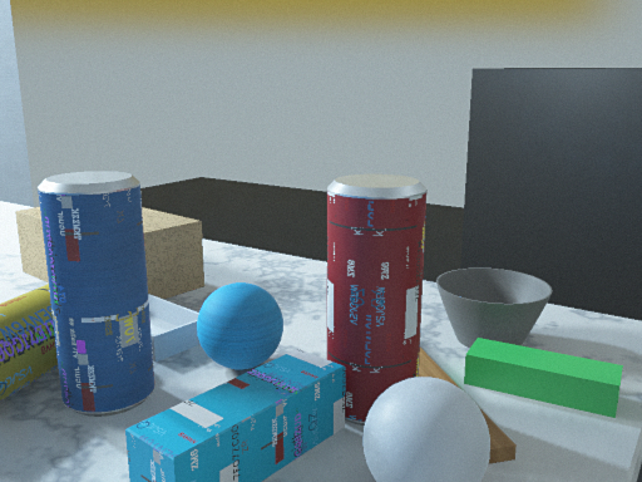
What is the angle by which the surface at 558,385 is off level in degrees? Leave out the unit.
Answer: 90
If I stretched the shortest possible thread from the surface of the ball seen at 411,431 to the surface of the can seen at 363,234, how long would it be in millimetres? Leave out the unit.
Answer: 29
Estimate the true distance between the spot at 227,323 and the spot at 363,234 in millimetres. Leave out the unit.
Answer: 119
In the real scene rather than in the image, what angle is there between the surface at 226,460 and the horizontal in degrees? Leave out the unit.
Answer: 90
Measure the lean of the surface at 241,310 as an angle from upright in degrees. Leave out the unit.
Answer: 42
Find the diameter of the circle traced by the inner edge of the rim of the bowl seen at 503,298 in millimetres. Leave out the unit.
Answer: 78
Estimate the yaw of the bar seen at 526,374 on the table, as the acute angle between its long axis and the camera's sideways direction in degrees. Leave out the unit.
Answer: 28
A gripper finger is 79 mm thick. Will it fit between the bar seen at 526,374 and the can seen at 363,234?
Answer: no
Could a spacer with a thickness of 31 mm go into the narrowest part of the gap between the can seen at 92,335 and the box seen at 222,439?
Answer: yes
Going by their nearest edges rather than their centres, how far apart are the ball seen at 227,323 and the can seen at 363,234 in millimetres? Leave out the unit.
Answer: 44
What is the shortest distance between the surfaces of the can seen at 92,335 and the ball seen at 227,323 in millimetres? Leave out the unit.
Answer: 31
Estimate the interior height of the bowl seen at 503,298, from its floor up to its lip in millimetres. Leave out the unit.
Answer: 37
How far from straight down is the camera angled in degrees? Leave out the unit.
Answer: 75
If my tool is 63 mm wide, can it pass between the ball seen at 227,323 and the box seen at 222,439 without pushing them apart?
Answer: no
